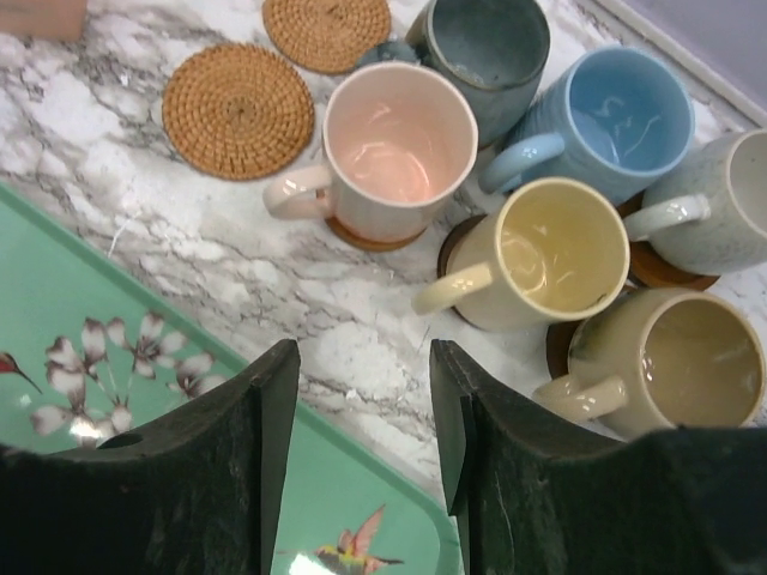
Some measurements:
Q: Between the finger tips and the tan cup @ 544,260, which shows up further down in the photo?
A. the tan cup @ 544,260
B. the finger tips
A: B
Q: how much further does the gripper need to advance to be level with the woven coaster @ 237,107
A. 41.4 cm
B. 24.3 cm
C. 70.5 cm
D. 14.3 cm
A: B
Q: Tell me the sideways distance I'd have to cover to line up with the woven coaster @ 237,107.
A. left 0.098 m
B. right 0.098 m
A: A
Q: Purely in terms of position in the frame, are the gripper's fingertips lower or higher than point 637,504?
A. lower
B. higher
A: B
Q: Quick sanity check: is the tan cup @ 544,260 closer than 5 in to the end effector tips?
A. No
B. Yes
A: A
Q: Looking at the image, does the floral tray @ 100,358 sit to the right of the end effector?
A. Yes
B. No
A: B
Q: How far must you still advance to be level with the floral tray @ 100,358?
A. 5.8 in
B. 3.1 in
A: B
